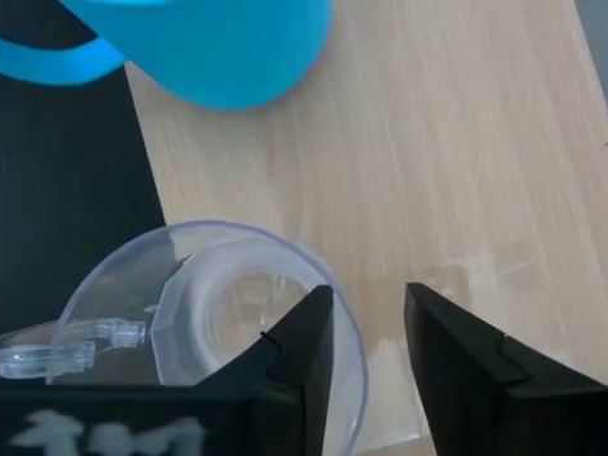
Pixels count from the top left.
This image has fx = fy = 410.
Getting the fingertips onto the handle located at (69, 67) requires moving 11 centimeters to the left, 6 centimeters up and 7 centimeters forward.
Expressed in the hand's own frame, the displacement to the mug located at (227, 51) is 4 centimeters to the left, 6 centimeters up and 4 centimeters forward.
